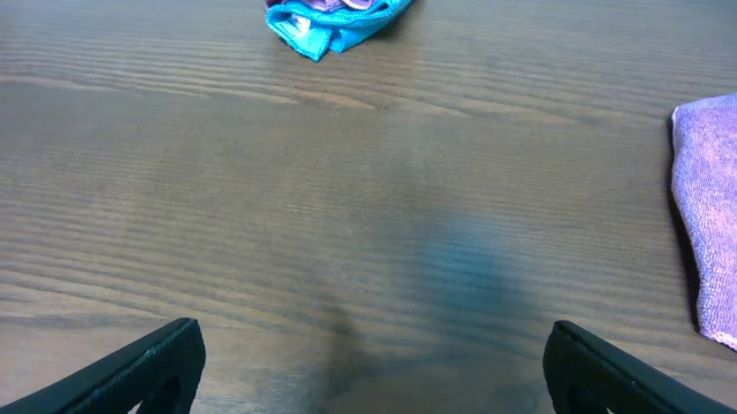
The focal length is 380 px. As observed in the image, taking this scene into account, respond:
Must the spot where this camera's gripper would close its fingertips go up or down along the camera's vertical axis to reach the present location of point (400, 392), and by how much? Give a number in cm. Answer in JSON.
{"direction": "down", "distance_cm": 5.6}

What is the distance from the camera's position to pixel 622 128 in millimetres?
283

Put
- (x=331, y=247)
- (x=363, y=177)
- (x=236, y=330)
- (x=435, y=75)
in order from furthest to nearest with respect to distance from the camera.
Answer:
(x=435, y=75) > (x=363, y=177) > (x=331, y=247) > (x=236, y=330)

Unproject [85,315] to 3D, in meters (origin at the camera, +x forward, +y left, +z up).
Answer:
(0.203, 0.157, -0.060)

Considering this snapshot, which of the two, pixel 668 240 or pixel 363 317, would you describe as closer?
pixel 363 317

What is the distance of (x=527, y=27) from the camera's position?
36.4cm

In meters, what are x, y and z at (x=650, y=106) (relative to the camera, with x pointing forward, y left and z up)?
(0.296, -0.224, 0.081)

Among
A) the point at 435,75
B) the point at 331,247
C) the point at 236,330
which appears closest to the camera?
the point at 236,330

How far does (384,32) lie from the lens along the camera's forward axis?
14.14 inches

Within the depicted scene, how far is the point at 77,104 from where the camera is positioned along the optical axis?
0.30 metres

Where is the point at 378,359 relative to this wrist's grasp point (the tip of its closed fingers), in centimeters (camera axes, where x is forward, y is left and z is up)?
(9.4, -0.5, -4.3)

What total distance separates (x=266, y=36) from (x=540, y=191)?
0.29 m

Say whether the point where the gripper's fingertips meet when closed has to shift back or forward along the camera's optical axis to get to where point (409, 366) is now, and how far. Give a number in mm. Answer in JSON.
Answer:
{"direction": "forward", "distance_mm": 92}

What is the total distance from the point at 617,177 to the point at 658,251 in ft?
0.19

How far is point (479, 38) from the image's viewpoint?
35.3 cm

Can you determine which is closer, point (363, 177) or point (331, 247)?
point (331, 247)

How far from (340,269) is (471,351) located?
0.08 meters

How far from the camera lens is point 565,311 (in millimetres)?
202

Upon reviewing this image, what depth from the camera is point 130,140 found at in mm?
280

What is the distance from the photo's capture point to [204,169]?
26.3 centimetres

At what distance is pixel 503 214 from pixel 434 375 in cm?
10.9

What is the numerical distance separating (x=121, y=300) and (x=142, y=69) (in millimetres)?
223

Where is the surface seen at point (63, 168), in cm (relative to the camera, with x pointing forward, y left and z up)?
(26.5, 22.0, 2.8)

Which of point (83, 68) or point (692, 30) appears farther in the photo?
point (692, 30)

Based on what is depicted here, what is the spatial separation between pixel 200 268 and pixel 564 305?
8.20 inches

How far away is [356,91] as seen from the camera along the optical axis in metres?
0.31

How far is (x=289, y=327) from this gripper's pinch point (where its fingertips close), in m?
0.12
